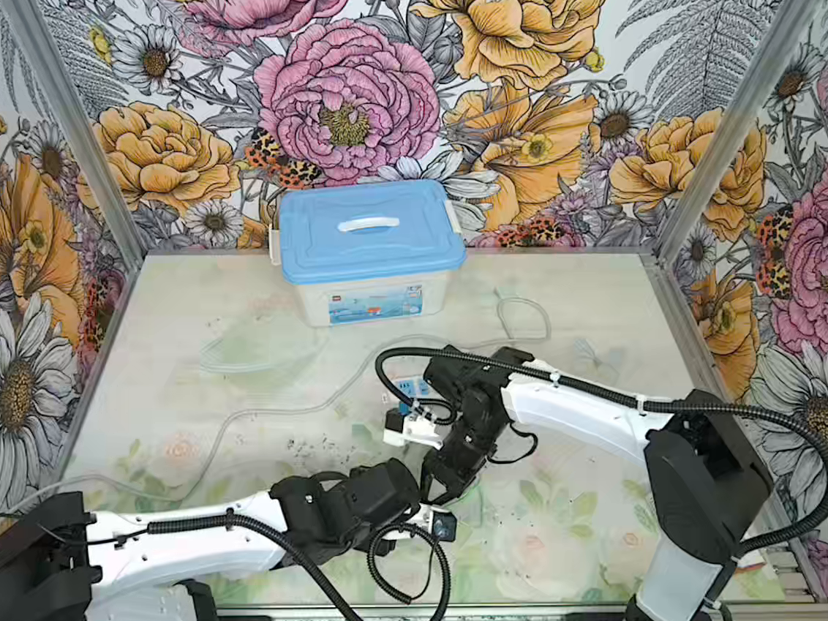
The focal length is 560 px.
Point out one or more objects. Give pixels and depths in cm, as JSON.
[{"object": "white blue-lid storage box", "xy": [353, 252], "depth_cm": 99.9}]
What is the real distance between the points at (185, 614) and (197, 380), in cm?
46.8
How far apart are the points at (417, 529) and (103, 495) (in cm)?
53.6
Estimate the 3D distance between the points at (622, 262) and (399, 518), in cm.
86.0
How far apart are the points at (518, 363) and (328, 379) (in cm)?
45.9
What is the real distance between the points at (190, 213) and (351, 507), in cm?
82.4
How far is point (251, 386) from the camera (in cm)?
102.8
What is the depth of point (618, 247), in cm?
128.4
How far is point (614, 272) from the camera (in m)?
1.219
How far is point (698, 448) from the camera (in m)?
0.538
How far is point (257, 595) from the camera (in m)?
0.799
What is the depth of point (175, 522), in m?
0.491
